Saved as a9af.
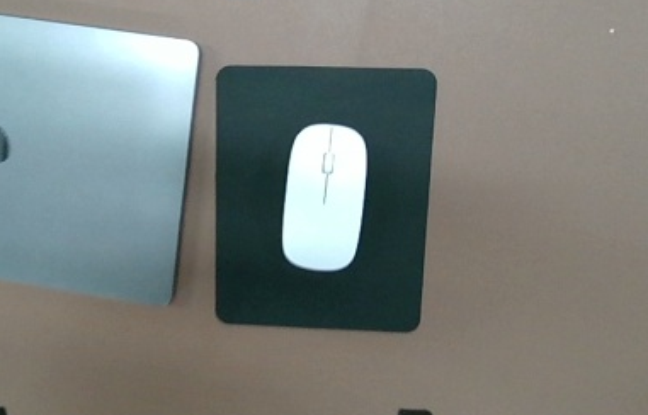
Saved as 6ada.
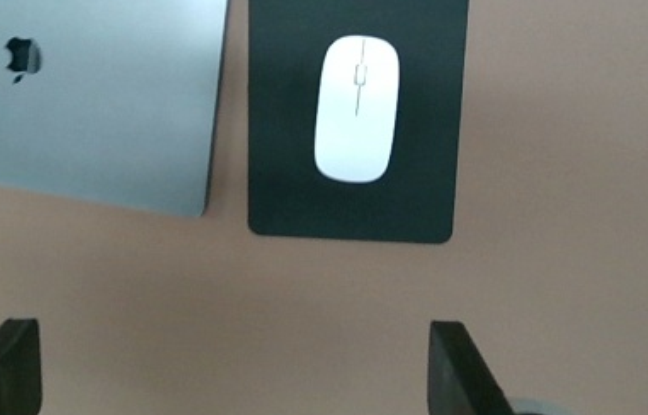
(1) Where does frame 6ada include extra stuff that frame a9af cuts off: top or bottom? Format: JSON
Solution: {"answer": "bottom"}
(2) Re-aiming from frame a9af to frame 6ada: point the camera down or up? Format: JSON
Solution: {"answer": "down"}
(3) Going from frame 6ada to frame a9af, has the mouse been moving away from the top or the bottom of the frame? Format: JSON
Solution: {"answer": "the top"}
